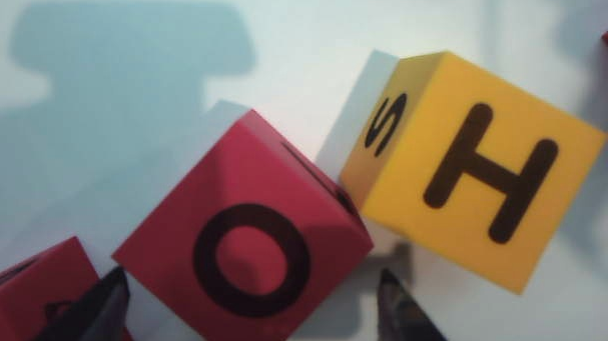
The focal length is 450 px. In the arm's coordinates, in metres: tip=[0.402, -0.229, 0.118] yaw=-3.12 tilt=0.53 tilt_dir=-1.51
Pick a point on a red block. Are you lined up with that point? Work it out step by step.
Red block: pixel (10, 307)
Where the gripper would land: (263, 246)
Error right in the image ≈ -0.071 m
Error up in the image ≈ -0.020 m
Image right, in the arm's axes = (cos(yaw), sin(yaw)) = (cos(-3.12), sin(-3.12)) = (-1.000, -0.022)
Image up, in the arm's axes = (-sin(yaw), cos(yaw)) = (0.022, -1.000)
Move = error right × image right + error up × image up = -0.071 × (-1.000, -0.022) + (-0.020) × (0.022, -1.000) = (0.071, 0.022) m
Goal = tip + move = (0.402, -0.229) + (0.071, 0.022) = (0.473, -0.207) m
Length of the move = √(0.071² + 0.022²) = 0.074 m
Lined up (within 0.02 m)? 0.074 ≥ 0.02, so no
